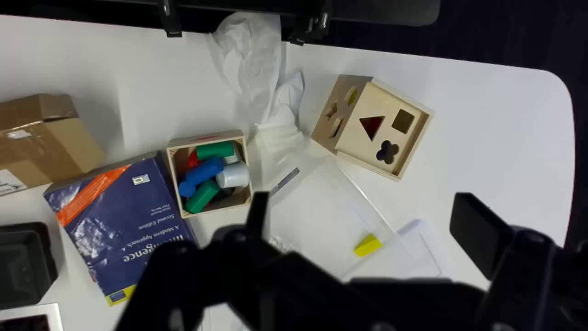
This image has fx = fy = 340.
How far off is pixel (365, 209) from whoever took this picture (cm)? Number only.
78.2
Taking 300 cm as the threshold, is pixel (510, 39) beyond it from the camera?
no
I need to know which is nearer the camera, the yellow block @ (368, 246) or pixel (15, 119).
pixel (15, 119)
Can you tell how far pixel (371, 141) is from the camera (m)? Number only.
0.586
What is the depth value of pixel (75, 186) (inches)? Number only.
22.3
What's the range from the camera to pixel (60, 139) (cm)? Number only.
50.4
